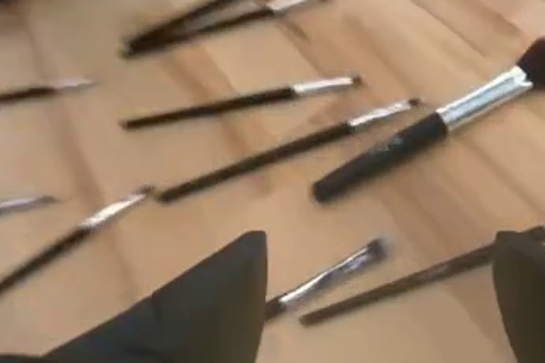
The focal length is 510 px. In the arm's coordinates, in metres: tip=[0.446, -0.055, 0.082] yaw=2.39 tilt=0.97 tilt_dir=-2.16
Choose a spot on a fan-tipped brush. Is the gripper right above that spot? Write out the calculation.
Fan-tipped brush: at (448, 269)
Going straight down, the gripper lands at: (427, 361)
Gap right in the picture ≈ 0.012 m
Gap up in the picture ≈ 0.034 m
Picture right, in the arm's axes = (cos(yaw), sin(yaw)) = (cos(2.39), sin(2.39)) = (-0.731, 0.683)
Picture up, in the arm's axes = (-sin(yaw), cos(yaw)) = (-0.683, -0.731)
Move = gap right × picture right + gap up × picture up = 0.012 × (-0.731, 0.683) + 0.034 × (-0.683, -0.731) = (-0.032, -0.017) m
New position = tip + move = (0.446, -0.055) + (-0.032, -0.017) = (0.414, -0.072) m
Distance to move = √((-0.032)² + (-0.017)²) = 0.036 m
Lined up (within 0.02 m)? 0.036 ≥ 0.02, so no
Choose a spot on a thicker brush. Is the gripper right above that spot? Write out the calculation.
Thicker brush: at (413, 142)
Going straight down, the gripper lands at: (427, 361)
Gap right in the picture ≈ 0.003 m
Gap up in the picture ≈ 0.096 m
Picture right, in the arm's axes = (cos(yaw), sin(yaw)) = (cos(2.39), sin(2.39)) = (-0.731, 0.683)
Picture up, in the arm's axes = (-sin(yaw), cos(yaw)) = (-0.683, -0.731)
Move = gap right × picture right + gap up × picture up = 0.003 × (-0.731, 0.683) + 0.096 × (-0.683, -0.731) = (-0.068, -0.068) m
New position = tip + move = (0.446, -0.055) + (-0.068, -0.068) = (0.378, -0.123) m
Distance to move = √((-0.068)² + (-0.068)²) = 0.096 m
Lined up (within 0.02 m)? 0.096 ≥ 0.02, so no
